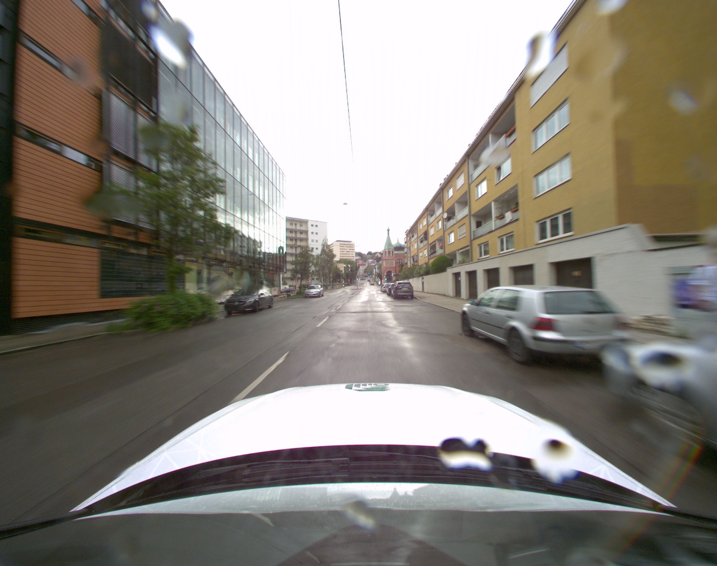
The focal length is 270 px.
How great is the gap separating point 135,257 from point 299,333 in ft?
35.3

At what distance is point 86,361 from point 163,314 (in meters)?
4.05

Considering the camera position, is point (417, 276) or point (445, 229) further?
point (417, 276)

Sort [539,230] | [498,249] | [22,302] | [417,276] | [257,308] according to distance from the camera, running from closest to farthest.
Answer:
[22,302] < [257,308] < [539,230] < [498,249] < [417,276]

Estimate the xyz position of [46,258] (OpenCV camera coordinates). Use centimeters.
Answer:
(-1141, -81, 967)

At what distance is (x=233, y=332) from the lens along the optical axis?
9.33 metres

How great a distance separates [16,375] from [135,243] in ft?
32.9

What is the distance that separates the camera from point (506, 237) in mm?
22162

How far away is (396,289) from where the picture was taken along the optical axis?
25.0 meters

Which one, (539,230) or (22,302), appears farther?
(539,230)

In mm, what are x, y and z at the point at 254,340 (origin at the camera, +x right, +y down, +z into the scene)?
(-3146, 1669, 7714)

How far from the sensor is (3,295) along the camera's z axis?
8707 millimetres

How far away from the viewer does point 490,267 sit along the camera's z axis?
16.2 m

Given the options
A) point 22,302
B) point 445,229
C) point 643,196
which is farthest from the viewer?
point 445,229

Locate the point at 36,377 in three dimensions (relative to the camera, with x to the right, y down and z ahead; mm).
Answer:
(-6129, 1782, 5028)

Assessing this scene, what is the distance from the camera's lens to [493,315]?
6005 mm

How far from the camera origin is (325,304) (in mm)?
19585

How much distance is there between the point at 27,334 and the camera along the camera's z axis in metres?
9.09

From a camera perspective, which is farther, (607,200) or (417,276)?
(417,276)

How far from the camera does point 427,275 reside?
3264cm

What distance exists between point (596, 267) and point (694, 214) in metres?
7.03

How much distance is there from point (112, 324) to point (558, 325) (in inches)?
624

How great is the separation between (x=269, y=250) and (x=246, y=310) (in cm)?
1699
